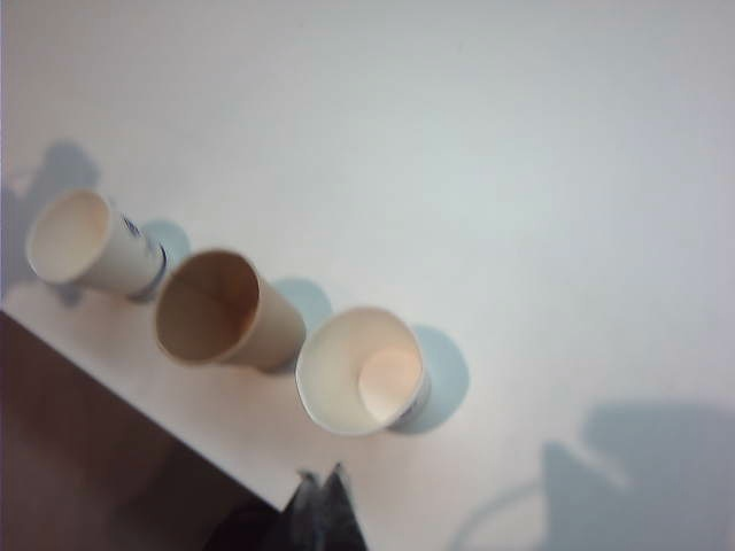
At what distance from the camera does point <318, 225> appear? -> 42.8 centimeters
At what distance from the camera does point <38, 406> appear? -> 134.9 centimeters
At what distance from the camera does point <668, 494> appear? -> 30.3 centimeters
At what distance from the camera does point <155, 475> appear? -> 119.7 centimeters
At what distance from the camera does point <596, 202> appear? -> 37.2 centimeters
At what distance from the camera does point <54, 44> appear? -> 60.8 centimeters
